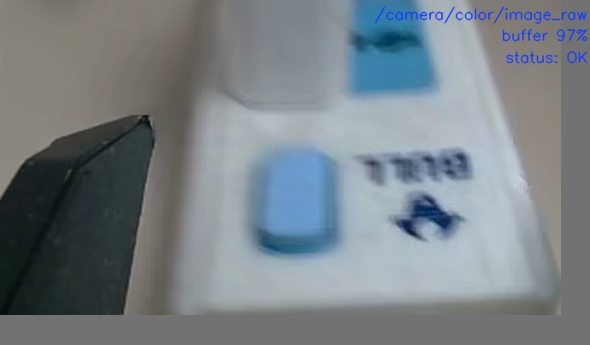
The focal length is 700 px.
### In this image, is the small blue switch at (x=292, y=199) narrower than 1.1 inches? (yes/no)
yes

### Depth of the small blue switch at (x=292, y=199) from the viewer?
That's 4.4 inches.

